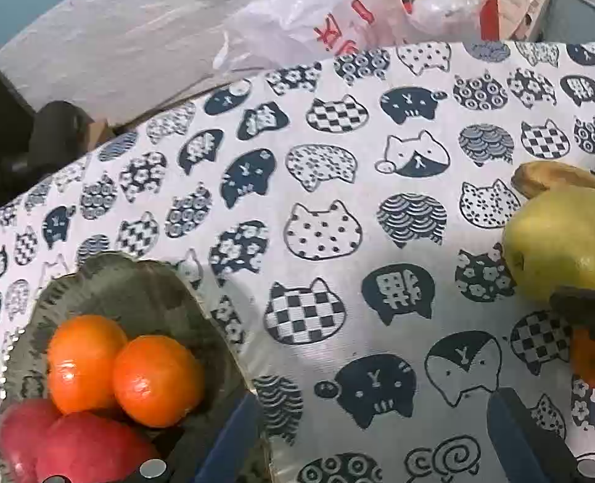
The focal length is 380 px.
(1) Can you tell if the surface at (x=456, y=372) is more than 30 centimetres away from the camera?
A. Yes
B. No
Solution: B.
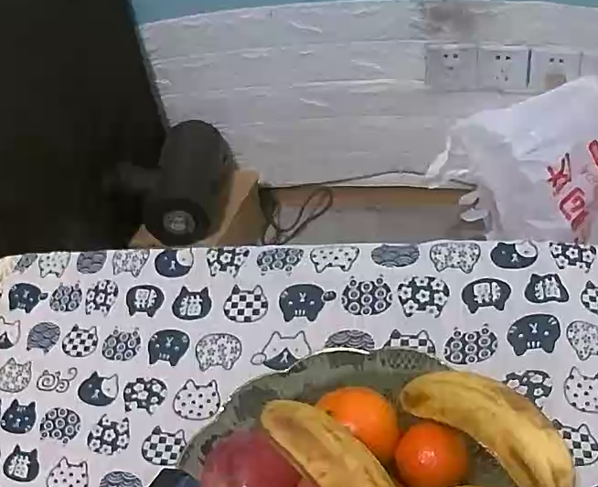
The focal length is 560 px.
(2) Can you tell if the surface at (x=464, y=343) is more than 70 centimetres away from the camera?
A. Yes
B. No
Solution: B.
